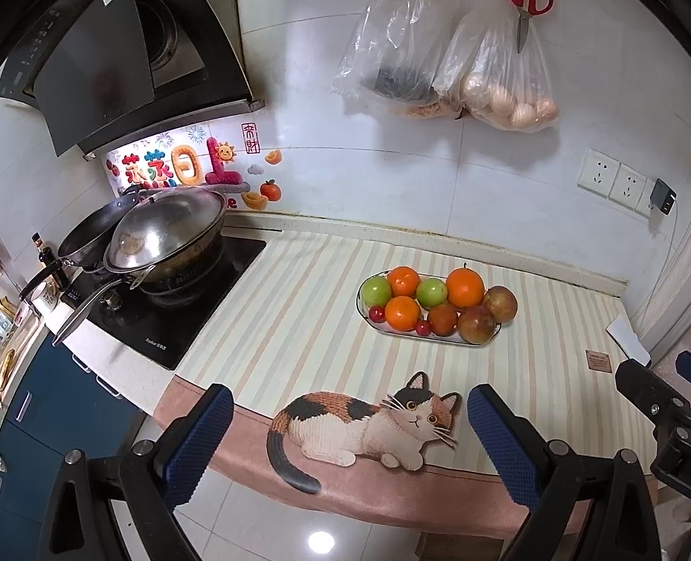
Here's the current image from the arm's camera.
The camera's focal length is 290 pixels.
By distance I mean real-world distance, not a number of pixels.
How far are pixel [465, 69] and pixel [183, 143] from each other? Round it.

Approx. 73 centimetres

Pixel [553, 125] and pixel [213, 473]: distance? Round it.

Approx. 155 centimetres

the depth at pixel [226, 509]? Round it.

Approx. 83 centimetres

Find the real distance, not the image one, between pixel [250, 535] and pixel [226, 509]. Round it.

Approx. 15 centimetres

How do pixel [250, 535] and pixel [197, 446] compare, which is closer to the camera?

Pixel [197, 446]

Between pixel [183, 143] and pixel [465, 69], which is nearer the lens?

Pixel [465, 69]

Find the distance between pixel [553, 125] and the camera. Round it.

Approx. 35 centimetres

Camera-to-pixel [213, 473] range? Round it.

Approx. 94 centimetres

